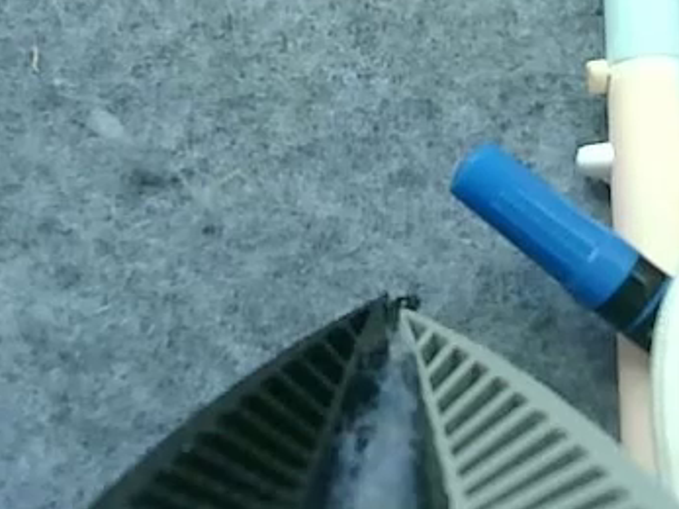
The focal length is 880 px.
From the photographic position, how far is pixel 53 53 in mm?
158

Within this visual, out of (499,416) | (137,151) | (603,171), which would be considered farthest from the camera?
(137,151)

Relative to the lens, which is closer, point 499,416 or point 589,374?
point 499,416

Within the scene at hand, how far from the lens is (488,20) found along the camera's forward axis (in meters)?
0.139

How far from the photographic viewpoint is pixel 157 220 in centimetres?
15.2

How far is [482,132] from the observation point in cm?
13.9

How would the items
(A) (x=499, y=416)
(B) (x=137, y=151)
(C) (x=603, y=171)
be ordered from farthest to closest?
(B) (x=137, y=151)
(C) (x=603, y=171)
(A) (x=499, y=416)

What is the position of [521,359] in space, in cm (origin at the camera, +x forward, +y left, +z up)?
(13.6, -2.8, -1.6)

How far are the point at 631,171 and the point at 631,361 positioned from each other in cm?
2.7

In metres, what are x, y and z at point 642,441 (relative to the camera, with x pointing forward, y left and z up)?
(0.122, -0.042, -0.026)

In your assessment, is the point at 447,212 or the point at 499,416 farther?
the point at 447,212

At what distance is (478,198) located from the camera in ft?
0.391

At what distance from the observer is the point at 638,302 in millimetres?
115

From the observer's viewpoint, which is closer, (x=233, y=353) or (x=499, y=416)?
(x=499, y=416)

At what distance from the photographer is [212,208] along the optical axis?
5.88 inches

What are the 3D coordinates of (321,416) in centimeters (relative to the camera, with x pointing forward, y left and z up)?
(10.5, 0.2, -1.9)

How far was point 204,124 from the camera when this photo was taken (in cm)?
15.0

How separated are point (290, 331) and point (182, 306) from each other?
0.019 metres

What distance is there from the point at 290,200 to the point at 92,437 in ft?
0.166

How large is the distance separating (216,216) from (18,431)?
4.9 centimetres

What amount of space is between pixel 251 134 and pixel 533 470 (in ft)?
0.260

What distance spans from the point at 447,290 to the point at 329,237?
0.021 metres

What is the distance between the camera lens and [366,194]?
0.469 ft
